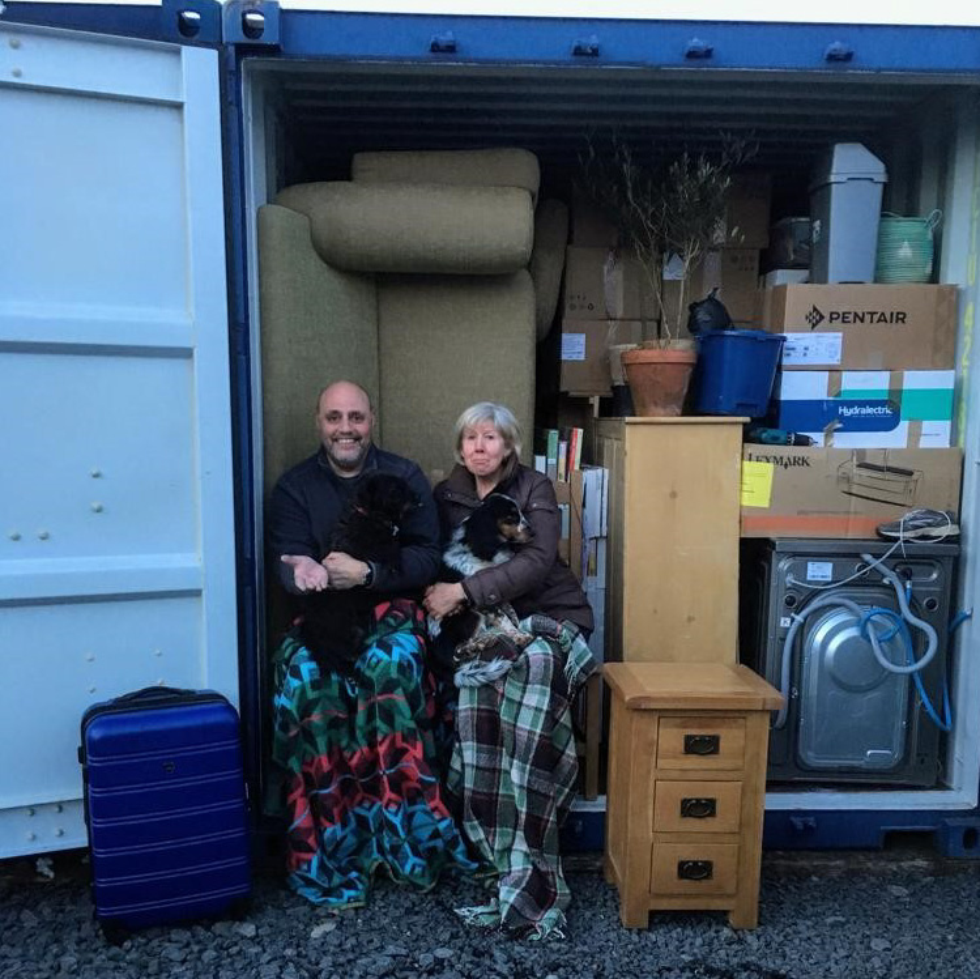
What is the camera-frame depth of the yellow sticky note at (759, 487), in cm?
294.7
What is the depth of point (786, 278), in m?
3.287
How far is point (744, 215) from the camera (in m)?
3.514
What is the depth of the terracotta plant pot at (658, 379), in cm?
300.0
